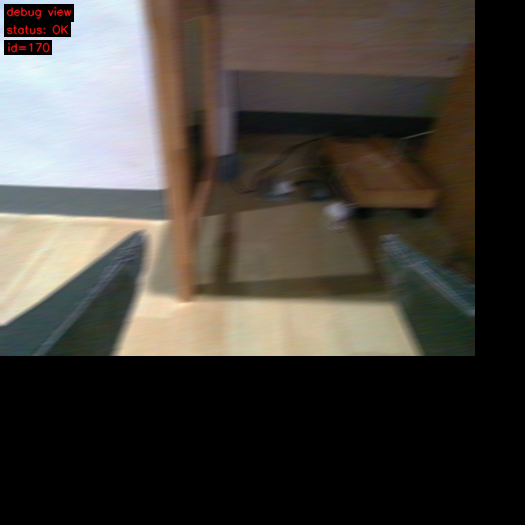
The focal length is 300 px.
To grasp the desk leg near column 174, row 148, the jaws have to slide left.
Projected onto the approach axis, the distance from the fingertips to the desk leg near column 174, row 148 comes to 35.5 cm.
